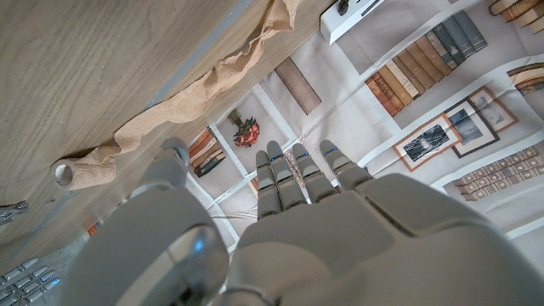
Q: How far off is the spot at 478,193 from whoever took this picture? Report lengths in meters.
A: approximately 0.428 meters
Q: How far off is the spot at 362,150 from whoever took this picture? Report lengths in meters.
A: approximately 0.486 meters
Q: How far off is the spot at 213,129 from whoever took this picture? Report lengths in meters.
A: approximately 0.612 meters
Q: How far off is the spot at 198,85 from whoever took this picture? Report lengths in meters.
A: approximately 0.359 meters
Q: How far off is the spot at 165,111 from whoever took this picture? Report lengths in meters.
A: approximately 0.358 meters
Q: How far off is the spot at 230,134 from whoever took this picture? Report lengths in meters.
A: approximately 0.597 meters
